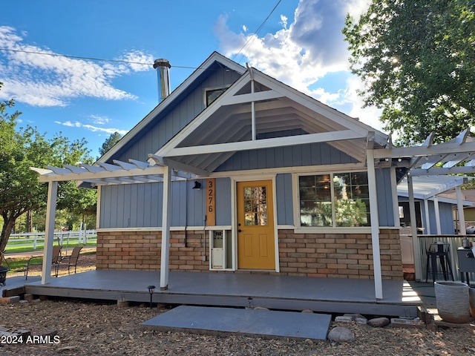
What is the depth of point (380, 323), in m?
4.184
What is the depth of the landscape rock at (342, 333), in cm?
368.8
